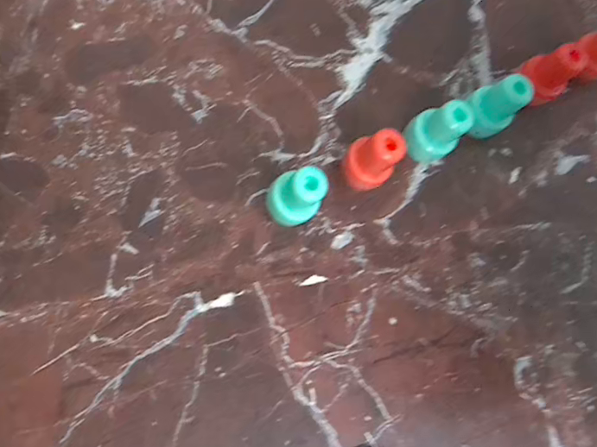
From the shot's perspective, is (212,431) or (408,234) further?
(408,234)

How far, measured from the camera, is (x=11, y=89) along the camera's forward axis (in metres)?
0.290

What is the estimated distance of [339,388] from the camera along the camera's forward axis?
1.032ft

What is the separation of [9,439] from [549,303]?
0.298 meters

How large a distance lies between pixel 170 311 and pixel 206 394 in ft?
0.138

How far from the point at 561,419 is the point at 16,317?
29.1 centimetres

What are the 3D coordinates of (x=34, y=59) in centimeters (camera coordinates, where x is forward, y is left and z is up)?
(29.7, 14.7, 8.6)

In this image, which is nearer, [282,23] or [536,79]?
[282,23]

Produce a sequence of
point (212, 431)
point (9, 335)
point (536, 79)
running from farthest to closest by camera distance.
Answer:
point (536, 79) > point (212, 431) > point (9, 335)

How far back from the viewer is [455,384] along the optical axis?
336 millimetres

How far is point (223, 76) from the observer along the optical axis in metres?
0.332

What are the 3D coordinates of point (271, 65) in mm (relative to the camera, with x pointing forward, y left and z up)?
(343, 18, 89)

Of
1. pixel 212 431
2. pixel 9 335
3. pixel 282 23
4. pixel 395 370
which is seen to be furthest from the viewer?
pixel 282 23

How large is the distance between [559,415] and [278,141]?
204 mm

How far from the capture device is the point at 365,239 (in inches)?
13.30

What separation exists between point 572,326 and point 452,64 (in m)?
0.159

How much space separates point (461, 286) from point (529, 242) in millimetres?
53

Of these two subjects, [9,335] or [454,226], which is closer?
[9,335]

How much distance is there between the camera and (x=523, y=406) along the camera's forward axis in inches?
13.62

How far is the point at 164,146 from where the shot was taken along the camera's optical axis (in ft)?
1.021

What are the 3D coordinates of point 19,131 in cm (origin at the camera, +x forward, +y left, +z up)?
(28.7, 15.0, 4.6)

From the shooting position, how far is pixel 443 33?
1.268ft

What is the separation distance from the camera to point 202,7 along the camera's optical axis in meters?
0.337
